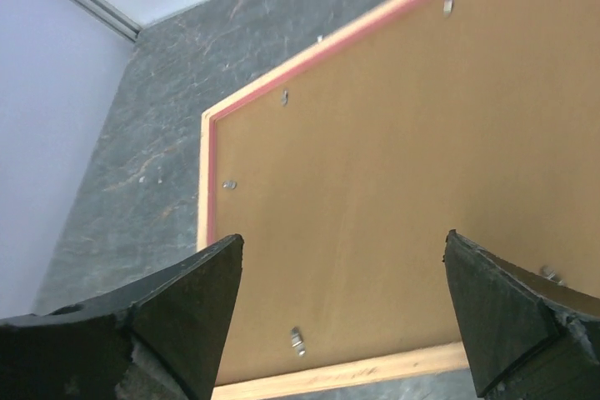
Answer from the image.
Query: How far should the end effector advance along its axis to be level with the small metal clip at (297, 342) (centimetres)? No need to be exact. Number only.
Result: 2
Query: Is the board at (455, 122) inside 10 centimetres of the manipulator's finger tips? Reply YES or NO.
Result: NO
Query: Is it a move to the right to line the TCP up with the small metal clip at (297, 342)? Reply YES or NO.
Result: NO
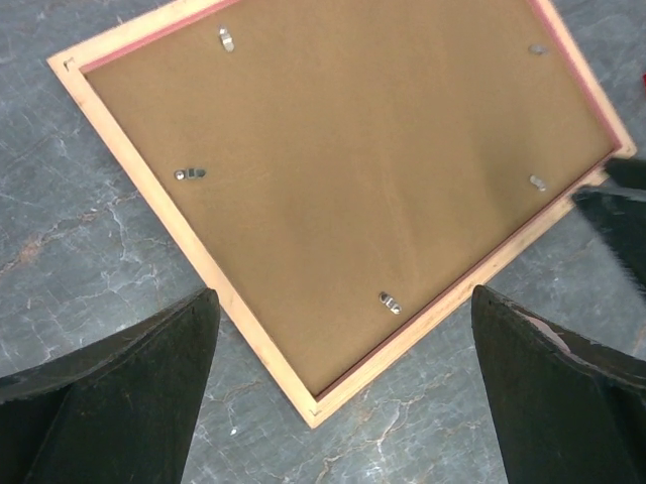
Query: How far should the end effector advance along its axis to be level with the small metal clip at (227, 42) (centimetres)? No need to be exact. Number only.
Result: 27
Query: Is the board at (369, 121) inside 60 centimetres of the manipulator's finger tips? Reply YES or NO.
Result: YES
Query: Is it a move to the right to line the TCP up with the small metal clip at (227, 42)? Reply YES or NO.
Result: NO
